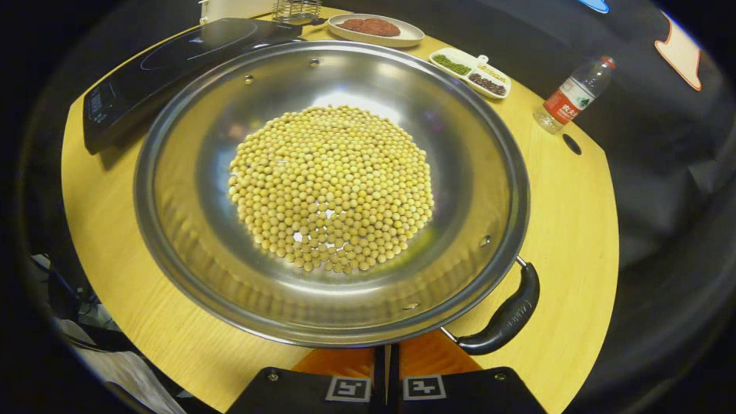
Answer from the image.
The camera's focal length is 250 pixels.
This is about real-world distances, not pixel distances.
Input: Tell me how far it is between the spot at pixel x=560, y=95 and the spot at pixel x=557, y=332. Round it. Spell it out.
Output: Forty-two centimetres.
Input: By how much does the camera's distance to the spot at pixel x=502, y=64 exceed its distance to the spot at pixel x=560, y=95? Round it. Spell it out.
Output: Fourteen centimetres.
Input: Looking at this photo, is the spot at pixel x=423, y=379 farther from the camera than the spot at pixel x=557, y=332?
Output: No.
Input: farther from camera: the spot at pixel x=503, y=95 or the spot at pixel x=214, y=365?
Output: The spot at pixel x=503, y=95.
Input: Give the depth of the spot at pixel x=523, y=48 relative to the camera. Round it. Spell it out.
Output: Thirty-six centimetres.
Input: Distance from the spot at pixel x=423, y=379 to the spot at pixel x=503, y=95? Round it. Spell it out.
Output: Forty-six centimetres.
